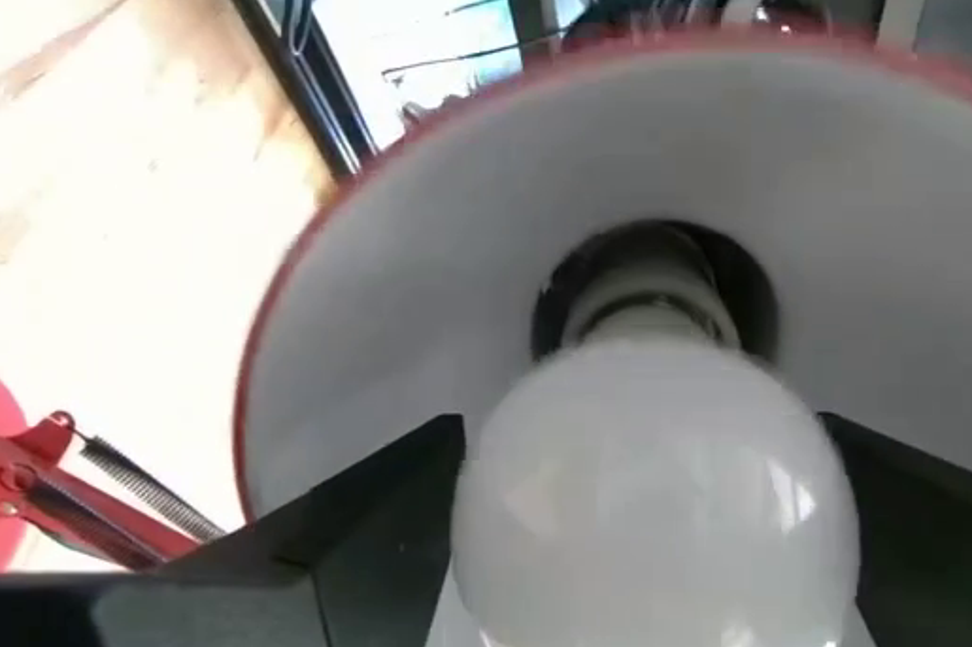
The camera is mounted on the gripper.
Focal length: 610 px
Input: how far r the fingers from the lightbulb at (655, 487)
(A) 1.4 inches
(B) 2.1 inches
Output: (A)
